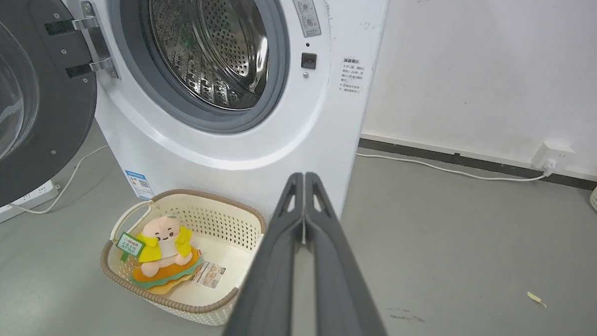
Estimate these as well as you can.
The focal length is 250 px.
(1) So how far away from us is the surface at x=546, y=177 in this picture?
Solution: Roughly 879 mm.
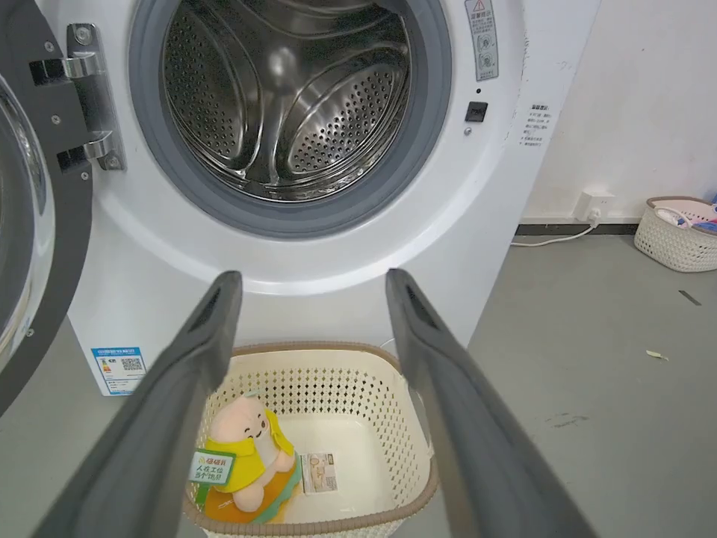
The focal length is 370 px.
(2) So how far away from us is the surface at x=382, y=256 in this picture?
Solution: Roughly 513 mm.
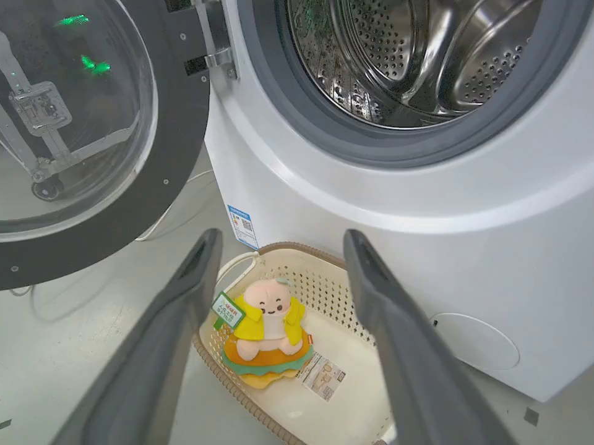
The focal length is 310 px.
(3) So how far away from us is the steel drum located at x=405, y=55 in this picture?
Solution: Roughly 633 mm.
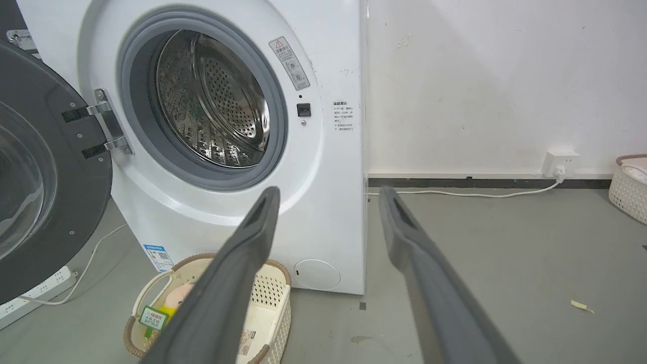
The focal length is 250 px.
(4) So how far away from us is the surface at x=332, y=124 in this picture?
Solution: Roughly 397 mm.
